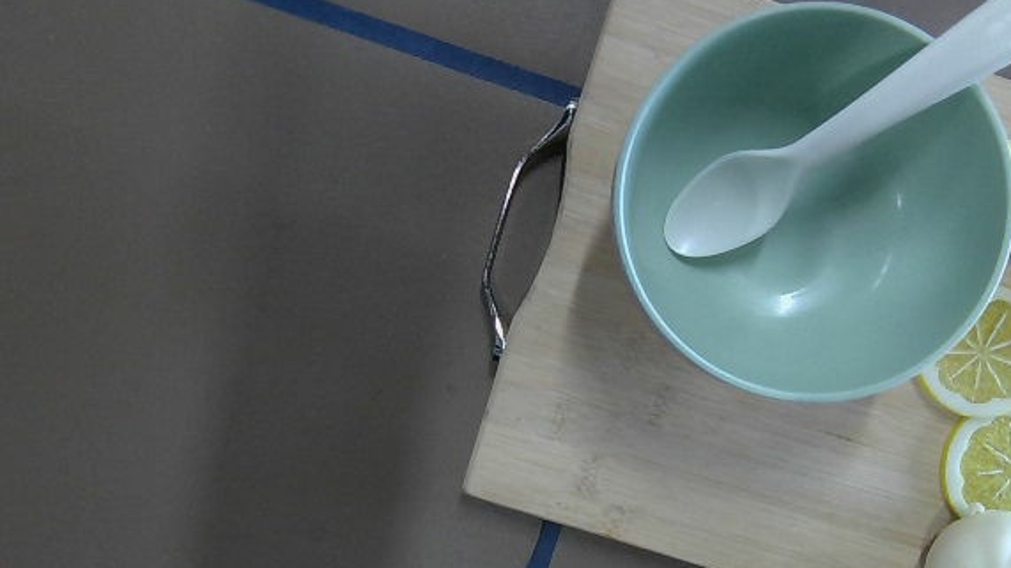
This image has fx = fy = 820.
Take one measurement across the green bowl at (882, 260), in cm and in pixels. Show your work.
Actual span ~ 13.5 cm
Edge pixels: (679, 64), (951, 345)
Span in pixels = sqrt((951 - 679)**2 + (345 - 64)**2) = 391 px
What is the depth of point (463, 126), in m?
0.353
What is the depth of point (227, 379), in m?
0.357
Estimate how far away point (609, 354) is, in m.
0.352
